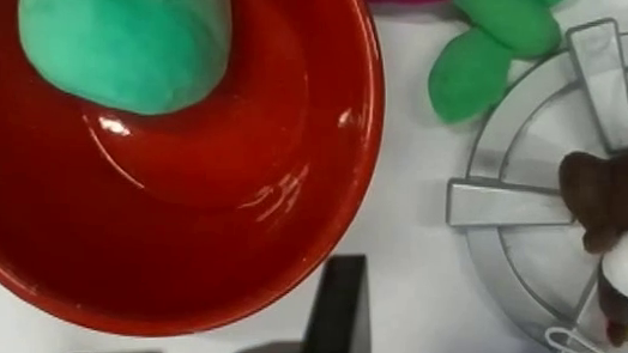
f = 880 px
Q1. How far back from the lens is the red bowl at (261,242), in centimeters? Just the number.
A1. 35.9

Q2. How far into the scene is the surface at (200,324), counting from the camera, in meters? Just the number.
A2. 0.324

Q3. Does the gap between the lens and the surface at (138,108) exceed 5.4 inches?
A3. Yes

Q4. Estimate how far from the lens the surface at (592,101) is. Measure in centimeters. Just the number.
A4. 32.5

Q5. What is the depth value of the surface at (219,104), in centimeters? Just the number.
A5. 37.8

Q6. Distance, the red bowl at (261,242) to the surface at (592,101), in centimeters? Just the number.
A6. 14.2

